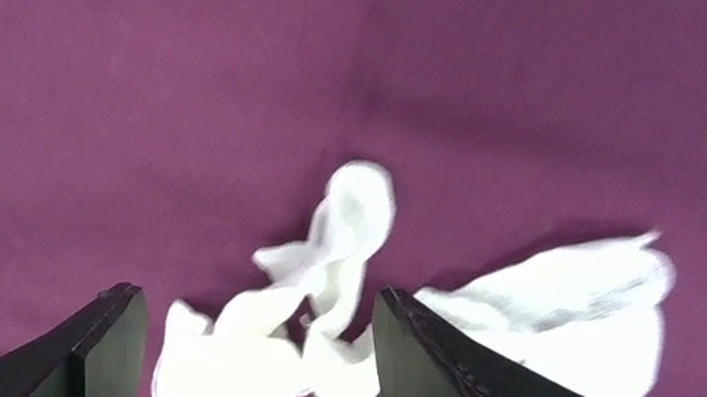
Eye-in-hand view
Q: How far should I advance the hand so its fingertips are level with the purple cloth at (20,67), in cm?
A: Around 12cm
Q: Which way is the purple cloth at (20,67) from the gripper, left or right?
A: Left
